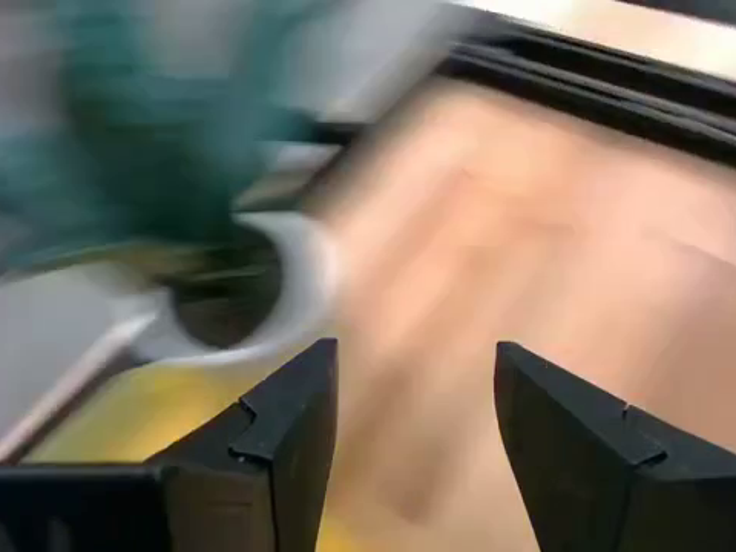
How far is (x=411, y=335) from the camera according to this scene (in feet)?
1.001

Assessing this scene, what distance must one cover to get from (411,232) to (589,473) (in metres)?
0.290

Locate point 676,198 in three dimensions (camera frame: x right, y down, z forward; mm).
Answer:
(220, -55, 346)

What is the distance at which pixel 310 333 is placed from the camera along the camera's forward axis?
0.776ft

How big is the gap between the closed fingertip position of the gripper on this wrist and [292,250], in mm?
151

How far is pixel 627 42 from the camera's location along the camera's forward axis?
0.445m

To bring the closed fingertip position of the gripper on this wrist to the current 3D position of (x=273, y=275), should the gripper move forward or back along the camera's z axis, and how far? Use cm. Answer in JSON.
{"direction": "forward", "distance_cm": 13.5}

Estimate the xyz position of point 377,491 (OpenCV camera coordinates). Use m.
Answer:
(0.005, 0.111, 0.255)

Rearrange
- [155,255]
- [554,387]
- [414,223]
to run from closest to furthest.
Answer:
[554,387] < [155,255] < [414,223]

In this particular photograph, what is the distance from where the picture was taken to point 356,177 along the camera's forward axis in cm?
38.8

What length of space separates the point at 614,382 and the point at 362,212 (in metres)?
0.201

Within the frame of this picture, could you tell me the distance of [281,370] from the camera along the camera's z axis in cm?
8.8

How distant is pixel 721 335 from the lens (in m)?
0.285

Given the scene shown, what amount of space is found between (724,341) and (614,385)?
7.5 cm

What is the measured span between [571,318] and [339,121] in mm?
244

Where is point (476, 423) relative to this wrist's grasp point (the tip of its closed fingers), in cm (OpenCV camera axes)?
(4.7, 6.1, 16.1)

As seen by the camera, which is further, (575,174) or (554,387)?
(575,174)

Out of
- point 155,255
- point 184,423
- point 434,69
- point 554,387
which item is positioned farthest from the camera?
point 434,69

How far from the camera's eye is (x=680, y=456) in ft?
0.196

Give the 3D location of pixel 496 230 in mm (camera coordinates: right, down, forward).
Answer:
(89, -32, 345)

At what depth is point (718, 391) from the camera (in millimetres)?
266

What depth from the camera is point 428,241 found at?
34.5 cm

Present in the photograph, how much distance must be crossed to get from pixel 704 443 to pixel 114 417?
0.815 ft

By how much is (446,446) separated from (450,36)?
37.9 centimetres

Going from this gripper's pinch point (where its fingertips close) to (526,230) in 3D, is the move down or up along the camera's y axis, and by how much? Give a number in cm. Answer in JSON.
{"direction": "up", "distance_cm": 5.1}

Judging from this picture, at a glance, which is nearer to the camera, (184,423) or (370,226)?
(184,423)
